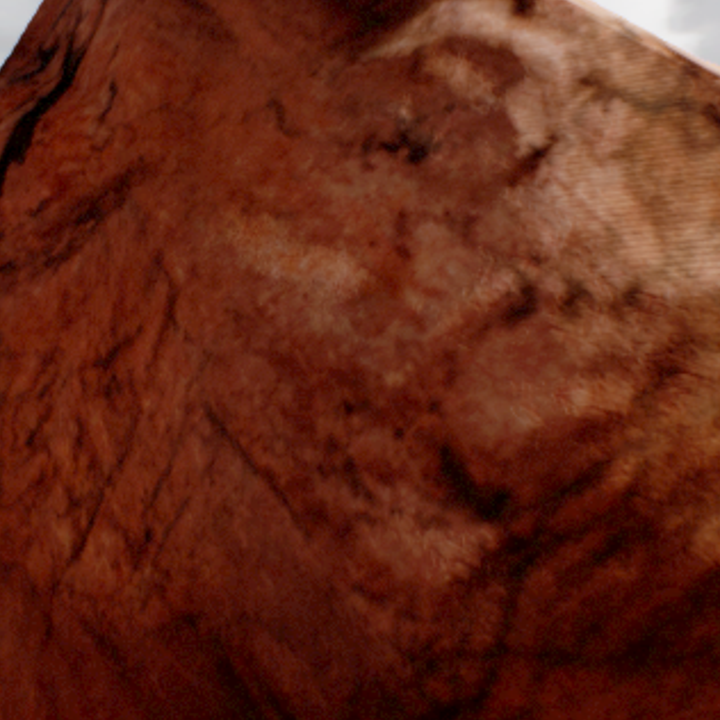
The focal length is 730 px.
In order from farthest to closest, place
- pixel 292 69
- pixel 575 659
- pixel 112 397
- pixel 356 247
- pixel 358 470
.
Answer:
pixel 112 397 → pixel 292 69 → pixel 356 247 → pixel 358 470 → pixel 575 659

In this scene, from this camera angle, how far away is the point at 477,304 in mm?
4409

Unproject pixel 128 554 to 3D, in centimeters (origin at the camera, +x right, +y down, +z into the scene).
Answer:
(-173, 141, 541)

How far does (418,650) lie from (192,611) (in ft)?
5.64

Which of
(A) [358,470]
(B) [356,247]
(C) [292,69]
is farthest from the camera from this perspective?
(C) [292,69]

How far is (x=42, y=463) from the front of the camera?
6.27 metres

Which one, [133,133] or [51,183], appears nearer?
[133,133]

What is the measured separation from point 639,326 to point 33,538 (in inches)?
201

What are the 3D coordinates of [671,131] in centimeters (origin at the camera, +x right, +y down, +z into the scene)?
(174, -134, 438)

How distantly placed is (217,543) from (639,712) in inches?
96.5

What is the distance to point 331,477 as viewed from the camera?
4.48 m

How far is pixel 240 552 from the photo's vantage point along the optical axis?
4811 mm

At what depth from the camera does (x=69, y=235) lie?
6.18 metres

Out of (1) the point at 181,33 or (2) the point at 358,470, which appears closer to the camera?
(2) the point at 358,470

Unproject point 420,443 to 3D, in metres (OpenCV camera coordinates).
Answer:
(0.30, 0.44, 4.34)

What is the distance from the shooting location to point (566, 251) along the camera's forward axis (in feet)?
14.3

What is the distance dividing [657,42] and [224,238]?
3034 millimetres

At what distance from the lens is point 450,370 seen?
4366mm

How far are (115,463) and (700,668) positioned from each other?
3.87m

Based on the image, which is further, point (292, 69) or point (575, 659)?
point (292, 69)

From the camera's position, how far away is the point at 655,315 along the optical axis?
4.21 metres

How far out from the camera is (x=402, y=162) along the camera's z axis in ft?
15.5

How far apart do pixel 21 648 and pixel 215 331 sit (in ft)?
11.4
